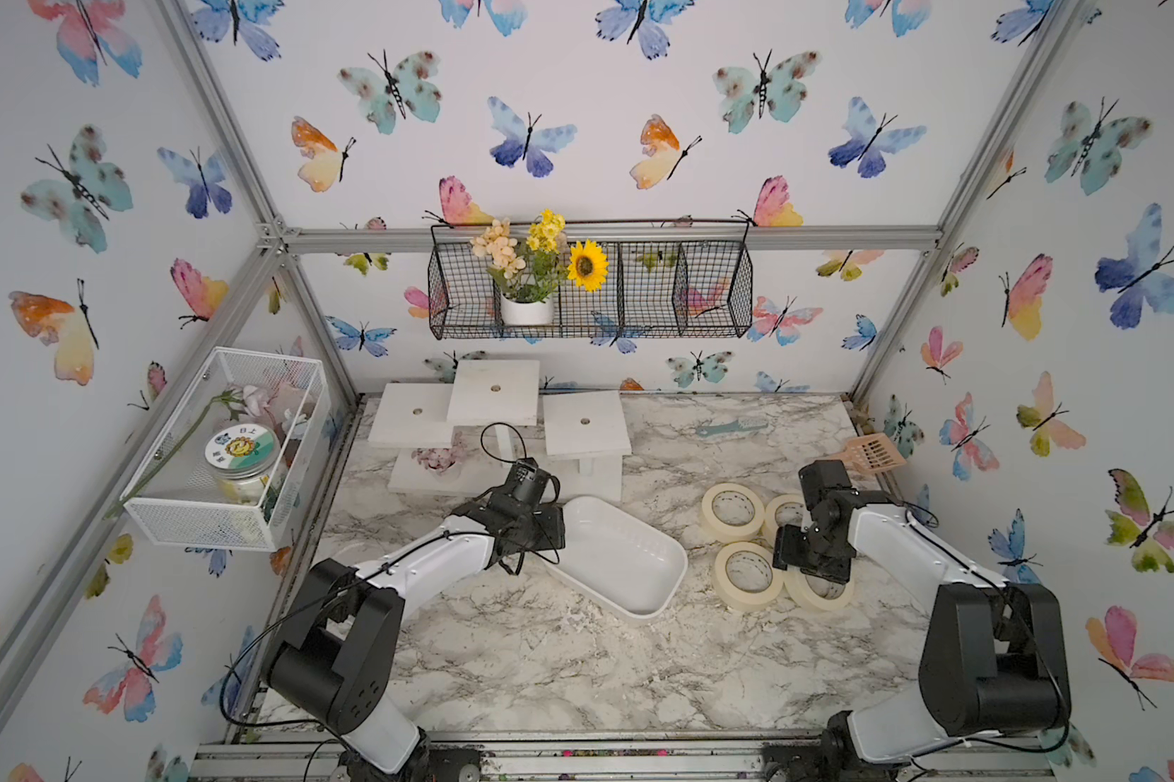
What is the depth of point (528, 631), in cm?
89.1
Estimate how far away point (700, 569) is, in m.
0.960
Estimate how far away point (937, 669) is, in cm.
47.5
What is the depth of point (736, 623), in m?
0.901
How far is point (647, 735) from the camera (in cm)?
80.6
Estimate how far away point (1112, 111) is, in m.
0.666
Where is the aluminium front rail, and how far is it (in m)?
(225, 776), 0.766 m
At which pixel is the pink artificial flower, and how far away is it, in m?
(437, 458), 0.988 m
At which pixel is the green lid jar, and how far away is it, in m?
(239, 458), 0.654 m
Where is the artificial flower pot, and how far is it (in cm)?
(531, 262), 88.0 cm
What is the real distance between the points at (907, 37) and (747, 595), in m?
0.859
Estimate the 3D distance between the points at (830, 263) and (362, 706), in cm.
104.5
